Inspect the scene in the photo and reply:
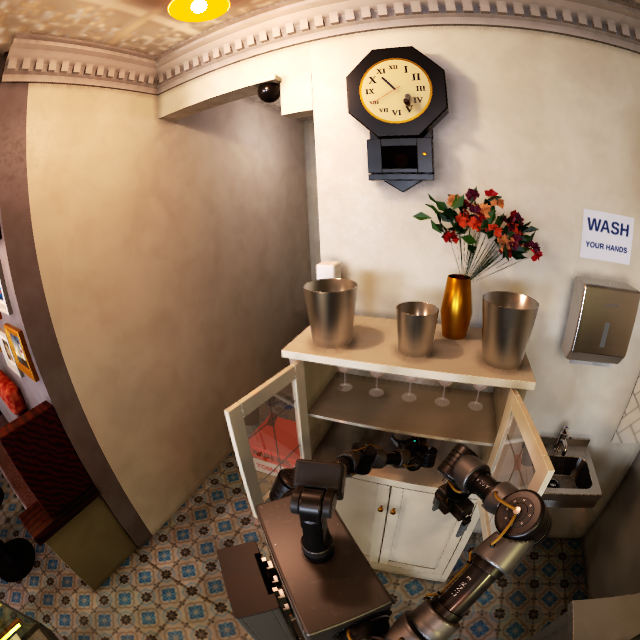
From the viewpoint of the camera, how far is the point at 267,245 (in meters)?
2.93

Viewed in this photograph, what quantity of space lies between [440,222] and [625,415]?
4.549ft

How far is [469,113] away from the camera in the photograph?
102.5 centimetres

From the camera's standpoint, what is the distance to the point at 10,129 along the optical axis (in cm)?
79.3

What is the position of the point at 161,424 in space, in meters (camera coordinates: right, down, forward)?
(-1.037, 0.684, 1.913)

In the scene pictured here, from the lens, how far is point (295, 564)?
0.54 meters

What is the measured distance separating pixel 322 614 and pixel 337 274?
1.25 meters

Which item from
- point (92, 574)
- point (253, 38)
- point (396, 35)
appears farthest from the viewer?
point (92, 574)

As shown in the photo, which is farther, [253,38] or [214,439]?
[214,439]

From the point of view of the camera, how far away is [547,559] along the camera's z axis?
1.36 m

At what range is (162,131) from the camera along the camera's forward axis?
1.62 m

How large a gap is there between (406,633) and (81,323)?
1744mm

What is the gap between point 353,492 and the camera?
1.39 m

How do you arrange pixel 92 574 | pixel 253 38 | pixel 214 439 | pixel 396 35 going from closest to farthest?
pixel 396 35, pixel 253 38, pixel 92 574, pixel 214 439

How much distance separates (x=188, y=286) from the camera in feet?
6.80

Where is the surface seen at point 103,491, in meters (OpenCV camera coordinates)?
(-1.259, 0.997, 1.447)

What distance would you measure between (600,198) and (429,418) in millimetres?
1161

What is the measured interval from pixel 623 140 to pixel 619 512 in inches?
76.13

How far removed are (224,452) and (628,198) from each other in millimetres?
3142

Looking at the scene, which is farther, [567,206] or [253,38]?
[253,38]

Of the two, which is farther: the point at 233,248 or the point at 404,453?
the point at 233,248

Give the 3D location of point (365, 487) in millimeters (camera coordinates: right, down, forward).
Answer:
(204, 750, 1338)

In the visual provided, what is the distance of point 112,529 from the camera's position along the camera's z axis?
1482 millimetres
